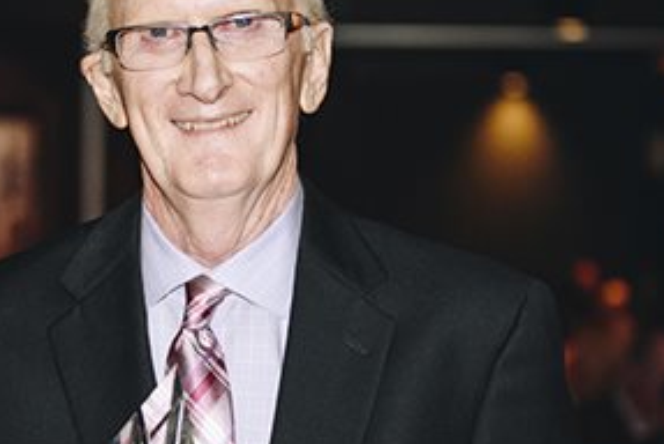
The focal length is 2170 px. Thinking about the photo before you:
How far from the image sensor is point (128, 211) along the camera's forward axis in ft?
6.21

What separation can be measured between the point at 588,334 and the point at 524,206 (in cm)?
812

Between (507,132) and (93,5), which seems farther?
(507,132)

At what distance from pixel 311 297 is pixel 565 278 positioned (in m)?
14.8

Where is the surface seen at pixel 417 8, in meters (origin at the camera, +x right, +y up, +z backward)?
(0.59, 1.47, -15.10)

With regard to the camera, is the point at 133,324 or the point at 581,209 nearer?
the point at 133,324

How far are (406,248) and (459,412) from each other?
161 millimetres

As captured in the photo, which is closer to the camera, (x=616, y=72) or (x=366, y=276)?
(x=366, y=276)

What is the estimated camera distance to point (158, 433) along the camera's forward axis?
4.87 feet

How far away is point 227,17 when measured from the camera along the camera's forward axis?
67.8 inches

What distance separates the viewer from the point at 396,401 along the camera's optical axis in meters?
1.76

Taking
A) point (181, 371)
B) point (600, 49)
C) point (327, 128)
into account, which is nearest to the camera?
point (181, 371)

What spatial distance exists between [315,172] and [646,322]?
21.1 ft

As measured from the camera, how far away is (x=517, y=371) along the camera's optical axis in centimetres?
177

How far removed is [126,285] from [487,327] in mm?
307

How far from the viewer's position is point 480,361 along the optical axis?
1.76 meters

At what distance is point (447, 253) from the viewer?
1834 mm

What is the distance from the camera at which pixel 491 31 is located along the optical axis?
1541 centimetres

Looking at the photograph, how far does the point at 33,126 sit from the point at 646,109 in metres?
5.07

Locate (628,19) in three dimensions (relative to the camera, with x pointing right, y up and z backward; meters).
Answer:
(2.04, 1.39, -15.20)

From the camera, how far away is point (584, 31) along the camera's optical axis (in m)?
15.5

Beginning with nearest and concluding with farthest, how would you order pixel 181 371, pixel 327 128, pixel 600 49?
1. pixel 181 371
2. pixel 327 128
3. pixel 600 49

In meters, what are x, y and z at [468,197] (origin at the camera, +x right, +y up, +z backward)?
(1.02, 0.18, -16.40)
